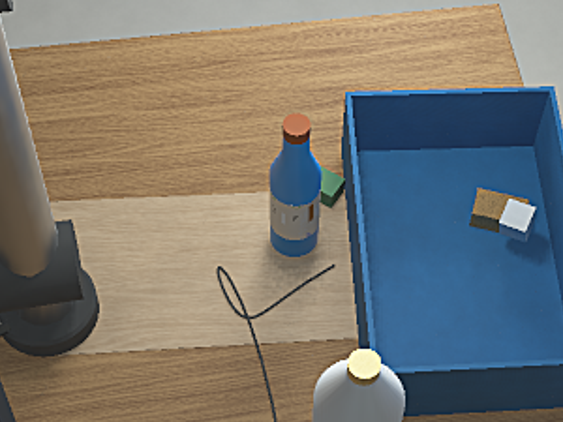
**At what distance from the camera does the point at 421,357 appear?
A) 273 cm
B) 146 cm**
B) 146 cm

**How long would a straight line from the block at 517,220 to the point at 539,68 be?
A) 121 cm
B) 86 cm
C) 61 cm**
A) 121 cm

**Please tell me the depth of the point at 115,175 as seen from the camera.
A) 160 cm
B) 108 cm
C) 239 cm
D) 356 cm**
A) 160 cm

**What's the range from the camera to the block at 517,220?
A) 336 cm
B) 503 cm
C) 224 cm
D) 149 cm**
D) 149 cm

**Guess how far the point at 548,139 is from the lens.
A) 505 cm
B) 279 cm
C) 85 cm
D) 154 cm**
D) 154 cm

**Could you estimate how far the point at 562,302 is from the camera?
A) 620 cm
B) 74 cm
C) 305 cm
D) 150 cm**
D) 150 cm

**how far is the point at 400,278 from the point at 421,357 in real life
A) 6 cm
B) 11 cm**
B) 11 cm

